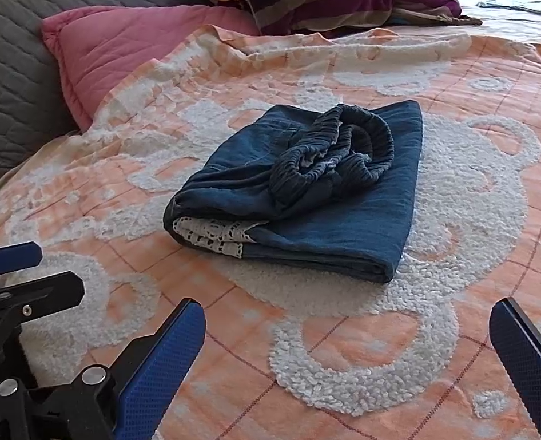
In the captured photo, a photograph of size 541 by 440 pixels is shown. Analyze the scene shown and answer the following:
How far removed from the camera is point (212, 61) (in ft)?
2.125

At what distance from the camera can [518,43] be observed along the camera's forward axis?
450 millimetres

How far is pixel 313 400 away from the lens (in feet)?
0.536

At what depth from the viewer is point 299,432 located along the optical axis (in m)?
0.152

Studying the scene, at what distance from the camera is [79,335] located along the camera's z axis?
0.239 m

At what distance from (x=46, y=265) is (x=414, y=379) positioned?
1.172 feet

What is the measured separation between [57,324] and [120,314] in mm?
72

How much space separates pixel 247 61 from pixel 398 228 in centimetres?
52.4

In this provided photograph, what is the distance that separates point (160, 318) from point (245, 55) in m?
0.552

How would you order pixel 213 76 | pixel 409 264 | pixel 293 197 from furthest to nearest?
pixel 213 76 > pixel 293 197 > pixel 409 264

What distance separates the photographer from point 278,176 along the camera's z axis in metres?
0.252

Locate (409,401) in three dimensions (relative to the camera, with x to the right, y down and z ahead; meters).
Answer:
(0.065, 0.092, 0.148)

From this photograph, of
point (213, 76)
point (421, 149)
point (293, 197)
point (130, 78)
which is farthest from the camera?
point (213, 76)

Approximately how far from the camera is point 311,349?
189 mm

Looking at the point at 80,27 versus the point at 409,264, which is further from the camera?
the point at 80,27

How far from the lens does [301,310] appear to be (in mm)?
214

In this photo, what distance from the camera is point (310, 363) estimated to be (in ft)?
0.595

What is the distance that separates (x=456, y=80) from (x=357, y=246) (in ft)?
1.244

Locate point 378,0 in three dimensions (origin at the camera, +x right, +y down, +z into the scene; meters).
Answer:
(0.227, -0.511, 0.676)

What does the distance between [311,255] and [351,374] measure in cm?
8.2

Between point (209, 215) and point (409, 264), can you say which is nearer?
point (409, 264)

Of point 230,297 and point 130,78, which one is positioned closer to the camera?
point 230,297

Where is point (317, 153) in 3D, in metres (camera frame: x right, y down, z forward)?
(0.034, -0.049, 0.255)
